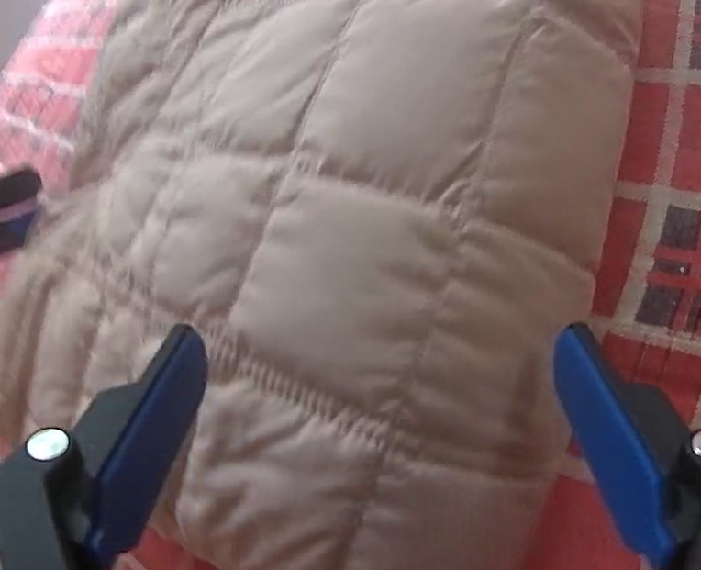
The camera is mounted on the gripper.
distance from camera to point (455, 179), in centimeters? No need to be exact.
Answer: Around 13 centimetres.
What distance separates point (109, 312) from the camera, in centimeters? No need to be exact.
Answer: 18 centimetres, roughly.
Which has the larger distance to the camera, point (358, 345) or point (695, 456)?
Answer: Probably point (358, 345).
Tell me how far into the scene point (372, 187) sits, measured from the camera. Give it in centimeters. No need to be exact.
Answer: Roughly 14 centimetres.
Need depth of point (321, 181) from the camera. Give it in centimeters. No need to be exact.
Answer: Its depth is about 15 centimetres.
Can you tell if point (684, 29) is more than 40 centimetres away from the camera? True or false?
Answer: false
